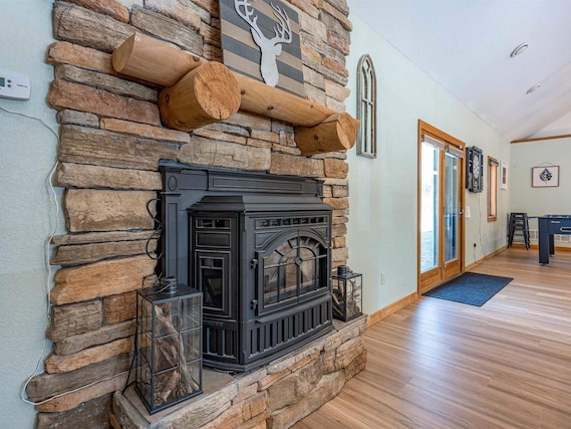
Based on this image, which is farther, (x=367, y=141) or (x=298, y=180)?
(x=367, y=141)

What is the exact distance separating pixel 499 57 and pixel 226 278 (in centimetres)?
431

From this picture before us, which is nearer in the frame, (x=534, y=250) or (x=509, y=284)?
(x=509, y=284)

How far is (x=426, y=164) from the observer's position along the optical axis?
4.13m

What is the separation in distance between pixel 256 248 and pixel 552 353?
2429mm

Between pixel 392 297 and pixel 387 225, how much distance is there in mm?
738

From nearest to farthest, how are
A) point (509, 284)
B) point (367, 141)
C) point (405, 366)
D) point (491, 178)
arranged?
point (405, 366) < point (367, 141) < point (509, 284) < point (491, 178)

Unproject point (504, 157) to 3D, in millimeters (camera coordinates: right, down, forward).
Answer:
(4928, -1292, 7377)

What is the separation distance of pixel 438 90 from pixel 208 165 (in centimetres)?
364

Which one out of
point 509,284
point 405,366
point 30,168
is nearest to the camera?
point 30,168

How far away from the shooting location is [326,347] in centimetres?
183

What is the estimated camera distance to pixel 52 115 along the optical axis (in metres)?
1.17

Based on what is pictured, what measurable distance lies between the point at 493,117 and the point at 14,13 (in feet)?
21.9

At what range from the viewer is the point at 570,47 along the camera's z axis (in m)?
4.27

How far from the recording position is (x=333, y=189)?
2397 mm

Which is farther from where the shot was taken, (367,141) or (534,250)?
(534,250)

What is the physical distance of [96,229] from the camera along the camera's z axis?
1.24 meters

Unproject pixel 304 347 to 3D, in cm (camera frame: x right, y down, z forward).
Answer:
(10, 70, 170)

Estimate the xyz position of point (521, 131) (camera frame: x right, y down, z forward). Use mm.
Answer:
(5088, -1801, 7071)

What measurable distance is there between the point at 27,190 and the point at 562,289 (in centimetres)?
533

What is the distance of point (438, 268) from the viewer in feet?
14.3

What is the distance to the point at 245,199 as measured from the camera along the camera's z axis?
1519mm

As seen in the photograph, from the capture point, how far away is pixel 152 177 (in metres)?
1.41
